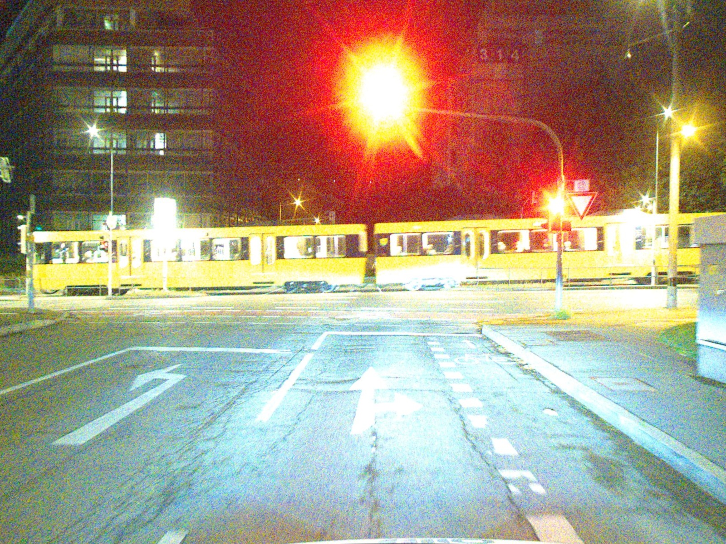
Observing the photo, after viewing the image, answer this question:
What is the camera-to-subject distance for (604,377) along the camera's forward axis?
8785 millimetres

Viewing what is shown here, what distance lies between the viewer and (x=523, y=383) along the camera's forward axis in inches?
363

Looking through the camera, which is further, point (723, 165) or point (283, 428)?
point (723, 165)

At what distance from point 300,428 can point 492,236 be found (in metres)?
31.6

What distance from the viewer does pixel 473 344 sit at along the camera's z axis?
45.0 ft

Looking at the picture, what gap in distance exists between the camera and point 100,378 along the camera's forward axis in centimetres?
938

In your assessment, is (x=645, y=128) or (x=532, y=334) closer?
(x=532, y=334)

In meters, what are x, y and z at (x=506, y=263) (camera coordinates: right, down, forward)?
(7.38, -0.41, 37.28)

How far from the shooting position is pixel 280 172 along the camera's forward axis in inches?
1709

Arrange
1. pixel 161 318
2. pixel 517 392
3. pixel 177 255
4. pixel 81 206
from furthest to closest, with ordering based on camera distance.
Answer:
pixel 81 206 > pixel 177 255 > pixel 161 318 > pixel 517 392

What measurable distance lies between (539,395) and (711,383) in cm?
187

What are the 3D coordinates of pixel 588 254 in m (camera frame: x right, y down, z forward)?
(11.46, -0.86, 36.78)

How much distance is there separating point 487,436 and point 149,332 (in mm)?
10822

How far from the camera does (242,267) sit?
39063 millimetres

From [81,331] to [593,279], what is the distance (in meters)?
27.5

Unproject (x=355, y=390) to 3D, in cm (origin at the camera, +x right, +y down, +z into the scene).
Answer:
(-8, 133, 871)

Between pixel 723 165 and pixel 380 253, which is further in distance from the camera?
pixel 723 165

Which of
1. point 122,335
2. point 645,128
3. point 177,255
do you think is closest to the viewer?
point 122,335

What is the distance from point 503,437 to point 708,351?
393 centimetres

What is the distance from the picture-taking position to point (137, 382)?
357 inches

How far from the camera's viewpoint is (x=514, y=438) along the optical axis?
6398 millimetres

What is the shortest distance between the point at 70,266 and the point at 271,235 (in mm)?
11153

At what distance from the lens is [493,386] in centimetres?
901
